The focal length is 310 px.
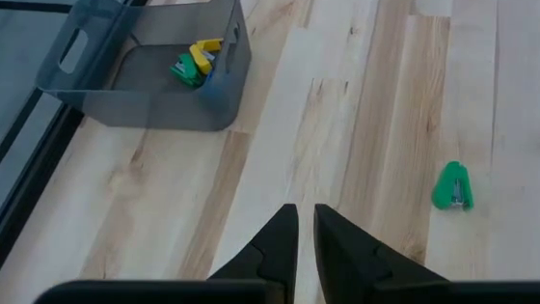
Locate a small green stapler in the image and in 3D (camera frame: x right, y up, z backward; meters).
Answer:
[453, 186], at (0.150, -0.028, -0.250)

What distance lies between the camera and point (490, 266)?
9.14 inches

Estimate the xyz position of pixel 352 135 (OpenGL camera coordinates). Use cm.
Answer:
(8.1, 1.6, -30.4)

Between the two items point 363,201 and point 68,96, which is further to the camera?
point 68,96

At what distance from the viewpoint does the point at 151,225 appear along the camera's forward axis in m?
0.310

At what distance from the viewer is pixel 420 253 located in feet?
0.810

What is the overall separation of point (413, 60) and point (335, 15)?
4.32 inches

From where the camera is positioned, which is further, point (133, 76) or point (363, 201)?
point (133, 76)

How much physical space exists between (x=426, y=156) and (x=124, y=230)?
0.300m

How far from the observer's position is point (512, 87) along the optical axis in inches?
11.39

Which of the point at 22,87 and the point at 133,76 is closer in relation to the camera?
the point at 133,76

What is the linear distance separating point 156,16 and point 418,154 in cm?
33.3

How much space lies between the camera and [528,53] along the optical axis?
30.0 cm

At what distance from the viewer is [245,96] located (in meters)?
0.353

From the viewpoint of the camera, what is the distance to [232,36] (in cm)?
30.8

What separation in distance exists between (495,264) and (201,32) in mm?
378

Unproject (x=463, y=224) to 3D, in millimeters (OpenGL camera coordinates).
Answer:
(159, -59, -249)

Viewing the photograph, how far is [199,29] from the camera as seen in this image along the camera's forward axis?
38.1 centimetres
